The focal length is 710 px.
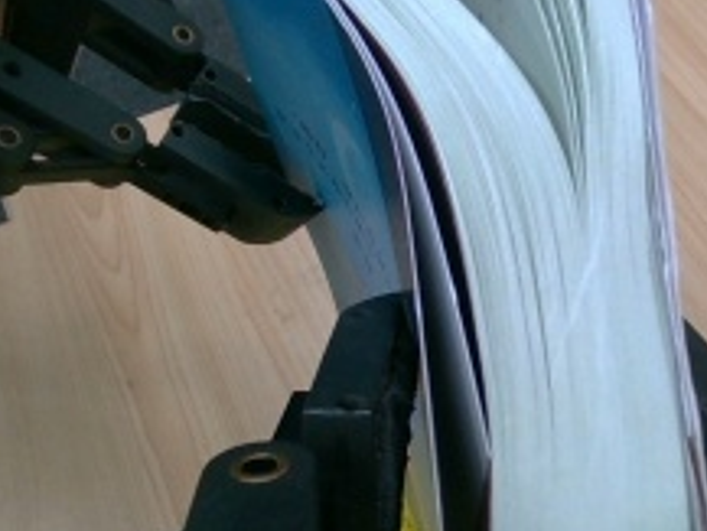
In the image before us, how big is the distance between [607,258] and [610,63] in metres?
0.02

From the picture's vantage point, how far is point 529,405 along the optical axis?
2.89 inches

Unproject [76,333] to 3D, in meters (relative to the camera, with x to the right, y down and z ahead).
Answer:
(-0.137, 0.035, 0.373)

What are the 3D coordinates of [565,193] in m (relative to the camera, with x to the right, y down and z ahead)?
(0.026, -0.009, 0.083)

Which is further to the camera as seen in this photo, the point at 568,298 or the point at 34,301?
the point at 34,301

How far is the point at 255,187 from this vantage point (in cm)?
17.1

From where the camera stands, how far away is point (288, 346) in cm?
35.4

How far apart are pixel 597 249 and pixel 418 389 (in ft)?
0.09

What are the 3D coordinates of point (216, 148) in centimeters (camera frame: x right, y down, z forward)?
(-3.0, -2.7, 16.9)

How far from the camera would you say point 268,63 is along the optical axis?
0.510 ft

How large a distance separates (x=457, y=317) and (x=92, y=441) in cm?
30.0

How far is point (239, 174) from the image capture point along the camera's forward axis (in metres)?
0.17

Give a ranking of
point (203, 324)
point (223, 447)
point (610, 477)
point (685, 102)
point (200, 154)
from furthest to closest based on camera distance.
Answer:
point (685, 102) → point (203, 324) → point (223, 447) → point (200, 154) → point (610, 477)

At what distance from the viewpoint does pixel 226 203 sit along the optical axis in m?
0.17

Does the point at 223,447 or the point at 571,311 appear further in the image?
the point at 223,447

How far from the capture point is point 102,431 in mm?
343

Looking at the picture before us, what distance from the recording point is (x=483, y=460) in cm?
7.3

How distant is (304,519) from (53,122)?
0.12 m

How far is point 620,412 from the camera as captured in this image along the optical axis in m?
0.07

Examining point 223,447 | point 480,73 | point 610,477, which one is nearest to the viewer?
point 610,477

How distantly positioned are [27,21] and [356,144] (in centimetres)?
9.7

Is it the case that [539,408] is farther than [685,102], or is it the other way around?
[685,102]

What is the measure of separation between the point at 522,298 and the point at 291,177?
0.372 ft
